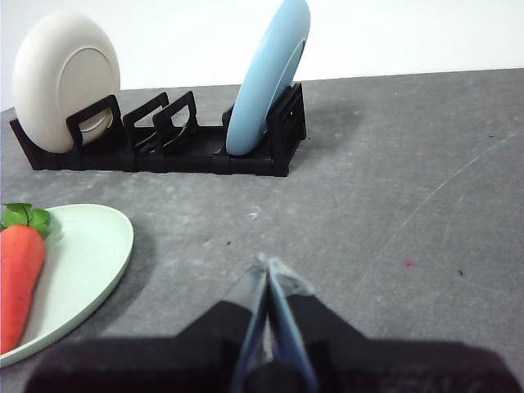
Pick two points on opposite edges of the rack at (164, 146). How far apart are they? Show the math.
Real span ~ 10.5 cm
Edge pixels: (156, 97), (161, 172)
Span in the image = sqrt((161 - 156)**2 + (172 - 97)**2) = 75 px
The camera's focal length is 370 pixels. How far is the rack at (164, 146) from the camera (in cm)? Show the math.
Depth = focal length * real span / span in the image = 370 * 10.5 / 75 = 51.8 cm
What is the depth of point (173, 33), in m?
0.777
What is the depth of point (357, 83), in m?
0.694
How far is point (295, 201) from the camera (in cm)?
39.0
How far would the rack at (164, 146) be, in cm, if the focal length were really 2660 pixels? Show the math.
Depth = focal length * real span / span in the image = 2660 * 10.5 / 75 = 372.4 cm
